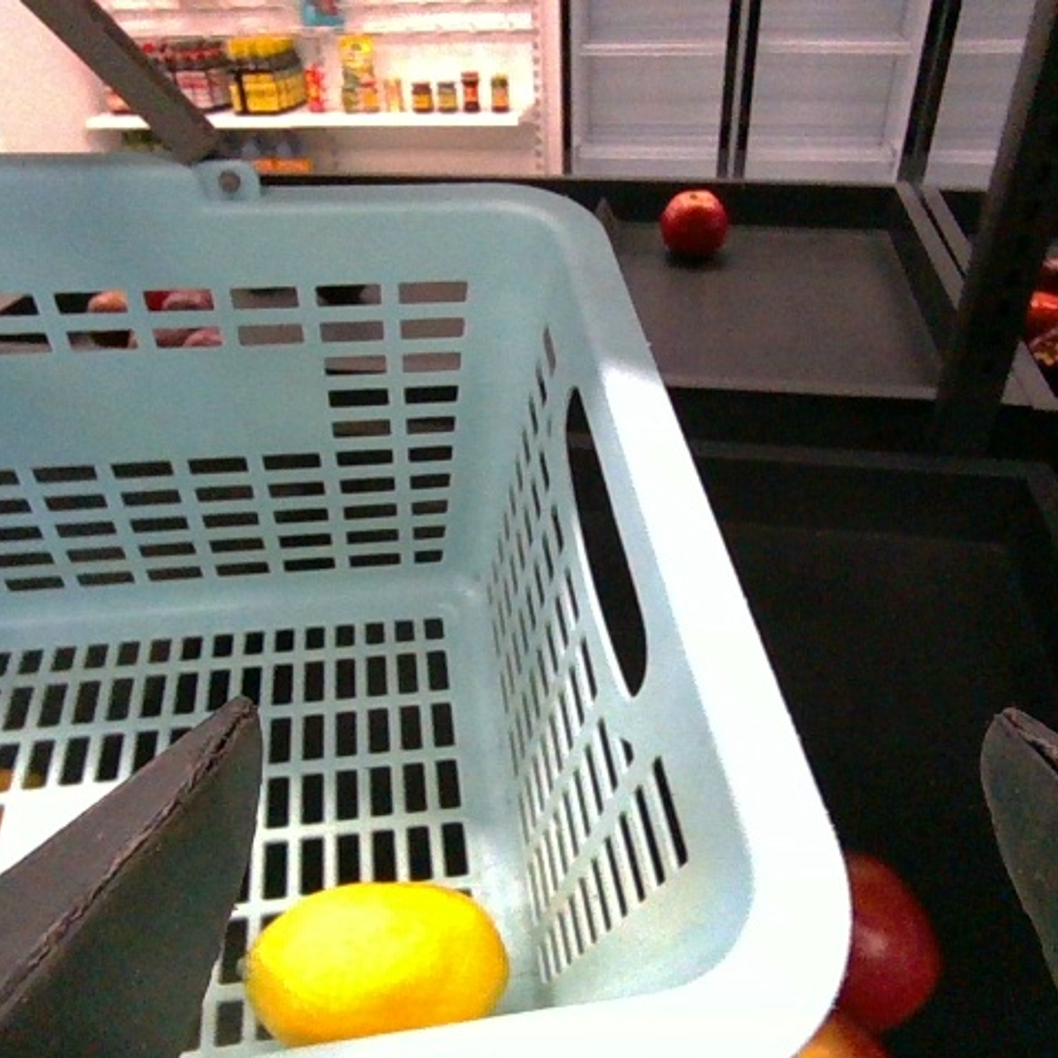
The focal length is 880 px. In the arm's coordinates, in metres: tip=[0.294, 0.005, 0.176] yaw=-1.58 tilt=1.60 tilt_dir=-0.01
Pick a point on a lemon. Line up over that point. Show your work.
Lemon: pixel (375, 962)
Spot straight below the gripper: (615, 1042)
Gap right in the picture ≈ -0.065 m
Gap up in the picture ≈ 0.089 m
Picture right, in the arm's axes = (cos(yaw), sin(yaw)) = (cos(-1.58), sin(-1.58)) = (-0.009, -1.000)
Picture up, in the arm's axes = (-sin(yaw), cos(yaw)) = (1.000, -0.009)
Move = gap right × picture right + gap up × picture up = -0.065 × (-0.009, -1.000) + 0.089 × (1.000, -0.009) = (0.090, 0.064) m
Goal = tip + move = (0.294, 0.005) + (0.090, 0.064) = (0.384, 0.069) m
Length of the move = √(0.090² + 0.064²) = 0.110 m
Lined up before the move (within 0.02 m)? 0.110 ≥ 0.02, so no
